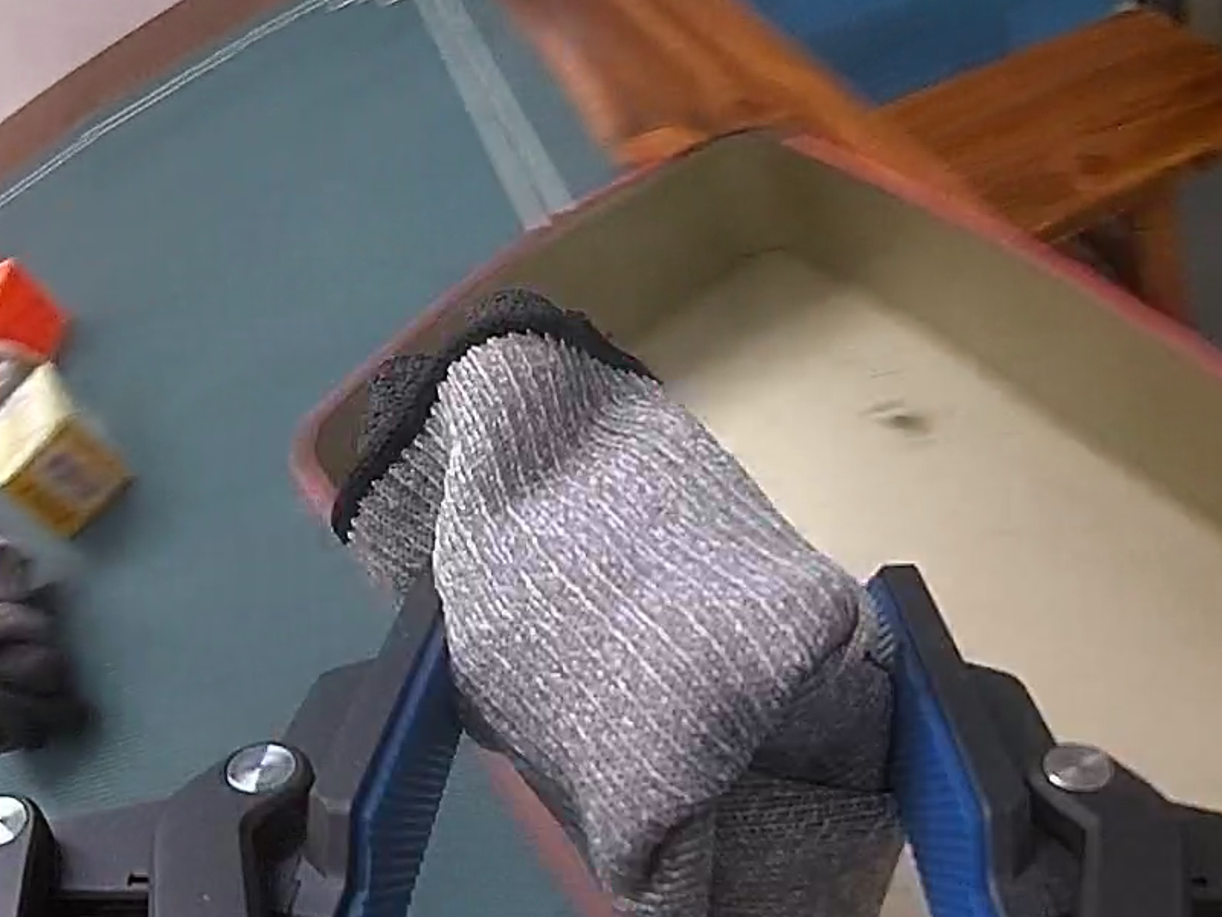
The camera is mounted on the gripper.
**Question:** If the photo were rotated 90 degrees clockwise, would the balled grey sock at pixel (664, 658) appear above or below the orange block at pixel (2, 301)?
**Answer:** below

**Question:** Is it true or false that the orange block at pixel (2, 301) lies on the side of the balled grey sock at pixel (664, 658) opposite the right?
**Answer:** true

